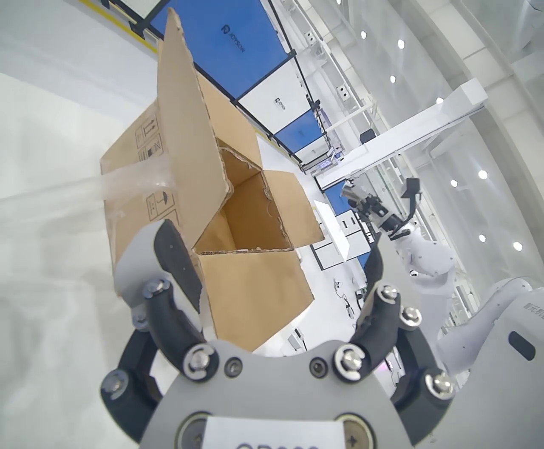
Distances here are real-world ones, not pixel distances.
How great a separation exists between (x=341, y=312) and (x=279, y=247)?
3.239 m

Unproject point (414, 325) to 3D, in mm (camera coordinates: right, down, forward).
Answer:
(52, 38, 75)

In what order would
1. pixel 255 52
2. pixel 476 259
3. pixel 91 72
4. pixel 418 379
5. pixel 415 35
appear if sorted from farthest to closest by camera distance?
pixel 476 259 > pixel 415 35 > pixel 255 52 > pixel 91 72 > pixel 418 379

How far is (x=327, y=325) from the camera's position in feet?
8.582

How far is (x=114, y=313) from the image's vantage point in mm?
263

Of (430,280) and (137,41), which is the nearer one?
(430,280)

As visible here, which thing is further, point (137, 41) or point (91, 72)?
point (137, 41)

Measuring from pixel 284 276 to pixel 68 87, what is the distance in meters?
1.462

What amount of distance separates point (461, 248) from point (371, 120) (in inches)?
177.17

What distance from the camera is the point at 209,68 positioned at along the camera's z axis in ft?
7.622

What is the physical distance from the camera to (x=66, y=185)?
27.5 centimetres

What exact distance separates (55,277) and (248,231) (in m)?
0.374

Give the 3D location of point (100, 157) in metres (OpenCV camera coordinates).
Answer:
(-0.304, -0.115, 0.336)

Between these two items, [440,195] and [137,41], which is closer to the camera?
[137,41]

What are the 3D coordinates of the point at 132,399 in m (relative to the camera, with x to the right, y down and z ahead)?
(-0.046, 0.056, 0.061)

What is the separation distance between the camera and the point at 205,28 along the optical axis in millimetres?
1898

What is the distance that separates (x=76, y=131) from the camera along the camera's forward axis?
31.6cm

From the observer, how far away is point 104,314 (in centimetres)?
25.3

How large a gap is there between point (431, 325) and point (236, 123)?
0.624m

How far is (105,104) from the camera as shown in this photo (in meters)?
1.106

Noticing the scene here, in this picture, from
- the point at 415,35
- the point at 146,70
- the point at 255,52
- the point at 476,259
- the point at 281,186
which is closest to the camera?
the point at 281,186

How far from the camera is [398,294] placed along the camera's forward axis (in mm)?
79

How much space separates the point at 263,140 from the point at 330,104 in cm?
310.7
